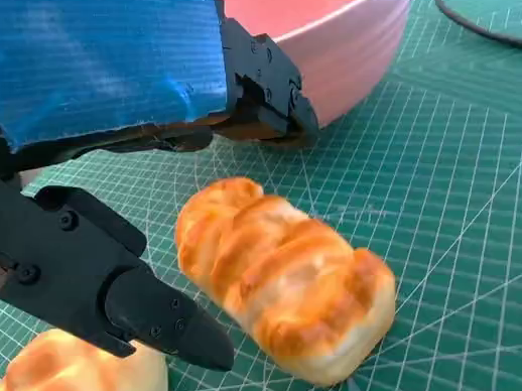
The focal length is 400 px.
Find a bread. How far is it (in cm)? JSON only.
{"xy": [311, 298], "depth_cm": 14.3}
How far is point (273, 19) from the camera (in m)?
0.339
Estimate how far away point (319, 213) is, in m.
0.227
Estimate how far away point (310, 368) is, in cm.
13.4
